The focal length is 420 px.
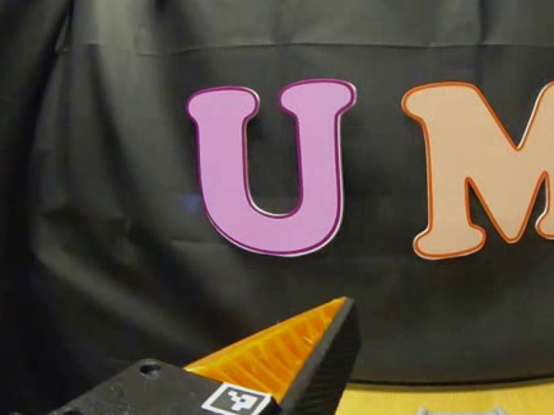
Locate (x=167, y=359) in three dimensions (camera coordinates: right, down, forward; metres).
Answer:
(-0.271, 0.366, 0.803)

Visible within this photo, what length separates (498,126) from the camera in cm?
53.3

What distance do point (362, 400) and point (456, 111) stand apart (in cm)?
59.5

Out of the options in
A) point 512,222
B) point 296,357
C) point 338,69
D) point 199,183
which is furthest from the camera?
point 199,183

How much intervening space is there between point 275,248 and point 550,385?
1.771 feet

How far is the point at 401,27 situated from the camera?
0.585 meters

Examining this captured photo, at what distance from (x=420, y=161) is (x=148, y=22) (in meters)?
0.627

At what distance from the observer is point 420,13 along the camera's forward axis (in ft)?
1.882

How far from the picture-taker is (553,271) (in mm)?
536

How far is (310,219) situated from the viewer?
2.137 ft

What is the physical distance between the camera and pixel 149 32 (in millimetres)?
743

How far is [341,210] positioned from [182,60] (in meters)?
0.428

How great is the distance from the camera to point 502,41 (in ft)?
1.739

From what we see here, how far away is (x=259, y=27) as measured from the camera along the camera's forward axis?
668 mm

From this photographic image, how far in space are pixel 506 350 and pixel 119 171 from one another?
2.558 feet

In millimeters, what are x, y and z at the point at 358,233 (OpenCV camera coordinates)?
(126, 47, 636)

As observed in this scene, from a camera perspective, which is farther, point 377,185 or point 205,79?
point 205,79

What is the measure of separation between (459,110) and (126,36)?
26.79 inches

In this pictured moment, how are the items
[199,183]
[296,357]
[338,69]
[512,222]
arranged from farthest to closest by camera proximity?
[199,183]
[338,69]
[512,222]
[296,357]

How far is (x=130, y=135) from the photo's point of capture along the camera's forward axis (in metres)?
0.750

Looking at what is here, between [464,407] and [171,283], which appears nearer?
[464,407]

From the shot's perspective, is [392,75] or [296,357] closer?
[296,357]

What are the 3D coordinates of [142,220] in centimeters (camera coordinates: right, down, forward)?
(-26.7, 4.1, 76.4)
